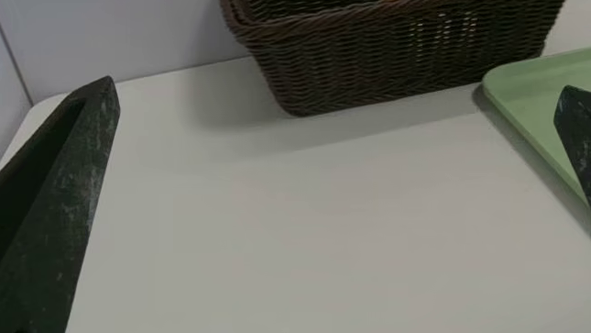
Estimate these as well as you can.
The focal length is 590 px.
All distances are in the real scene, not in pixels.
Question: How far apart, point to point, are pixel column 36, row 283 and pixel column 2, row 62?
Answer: My estimate is 0.579 meters.

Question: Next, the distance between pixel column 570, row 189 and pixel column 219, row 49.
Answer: Around 0.393 meters.

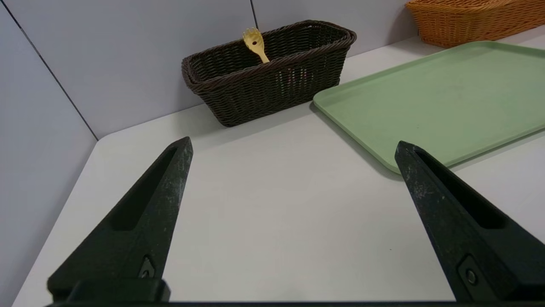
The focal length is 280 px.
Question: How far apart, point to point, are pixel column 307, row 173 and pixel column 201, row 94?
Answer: My estimate is 0.212 meters.

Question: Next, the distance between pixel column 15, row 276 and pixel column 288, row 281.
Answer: Around 0.314 meters.

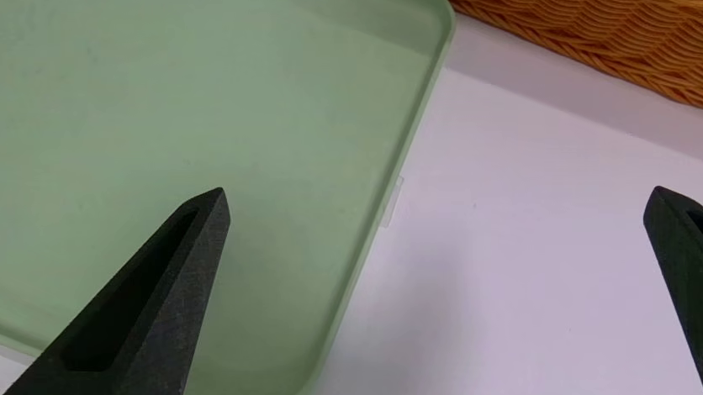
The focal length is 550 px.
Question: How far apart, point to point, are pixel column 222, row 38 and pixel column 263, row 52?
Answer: My estimate is 0.024 meters.

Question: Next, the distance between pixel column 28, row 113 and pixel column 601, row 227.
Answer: Around 0.288 meters.

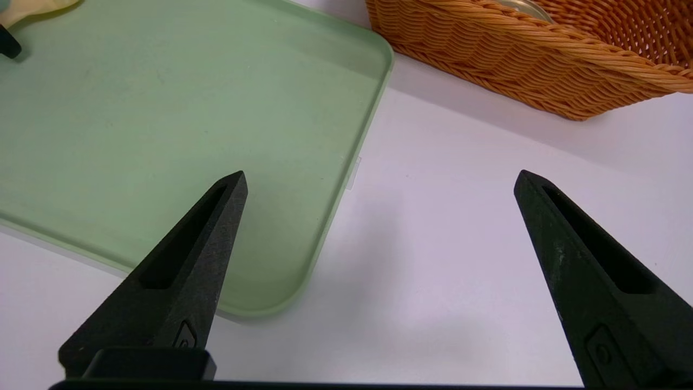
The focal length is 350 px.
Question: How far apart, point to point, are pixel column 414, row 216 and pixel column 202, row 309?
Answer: My estimate is 0.198 meters.

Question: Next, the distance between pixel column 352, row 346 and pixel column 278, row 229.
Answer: Around 0.089 meters.

